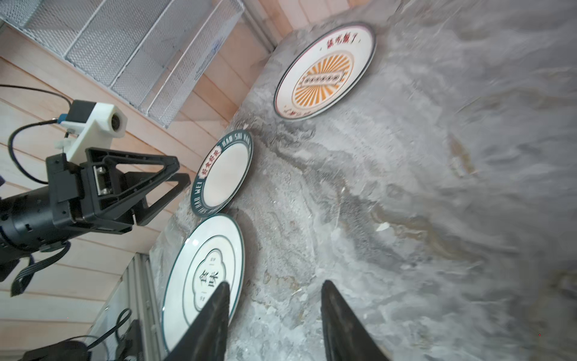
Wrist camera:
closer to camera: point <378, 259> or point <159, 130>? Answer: Point <378, 259>
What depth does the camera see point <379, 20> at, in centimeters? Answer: 35.1 centimetres
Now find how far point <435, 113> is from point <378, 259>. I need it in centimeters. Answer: 16.0 centimetres
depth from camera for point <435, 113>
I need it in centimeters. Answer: 21.9 centimetres
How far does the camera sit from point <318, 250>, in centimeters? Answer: 23.6 centimetres
